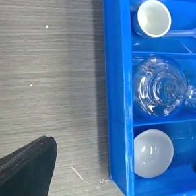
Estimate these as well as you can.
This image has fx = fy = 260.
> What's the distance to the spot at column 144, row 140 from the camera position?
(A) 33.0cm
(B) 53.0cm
(A)
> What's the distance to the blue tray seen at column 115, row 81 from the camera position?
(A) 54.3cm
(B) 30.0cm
(B)
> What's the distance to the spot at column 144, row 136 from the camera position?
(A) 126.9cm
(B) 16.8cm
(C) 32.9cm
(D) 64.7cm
(C)
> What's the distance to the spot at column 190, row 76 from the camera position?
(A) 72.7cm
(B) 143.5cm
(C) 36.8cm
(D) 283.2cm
(C)
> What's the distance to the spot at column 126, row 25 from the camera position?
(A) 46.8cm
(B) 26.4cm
(B)
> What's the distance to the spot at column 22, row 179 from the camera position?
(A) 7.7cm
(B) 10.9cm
(B)
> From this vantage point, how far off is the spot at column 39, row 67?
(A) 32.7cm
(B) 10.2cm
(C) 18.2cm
(A)
